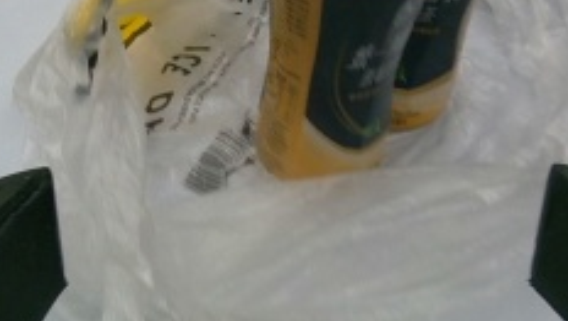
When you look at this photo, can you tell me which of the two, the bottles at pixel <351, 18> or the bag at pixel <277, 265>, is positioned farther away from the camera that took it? The bag
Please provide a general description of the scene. Two bottles with orange and dark green coloring rest on a thin, wrinkled, whitish plastic bag. To their left is a partly visible package or piece of plastic with dark lettering, a barcode and some yellow areas. Dark gripper fingers appear at the left and right edges of the view.
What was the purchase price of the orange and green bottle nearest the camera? The photo does not show its price.
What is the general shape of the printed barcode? Roughly rectangular, with parallel stripes.
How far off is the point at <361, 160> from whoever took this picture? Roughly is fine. About 23 centimetres
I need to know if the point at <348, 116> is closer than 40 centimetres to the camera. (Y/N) Y
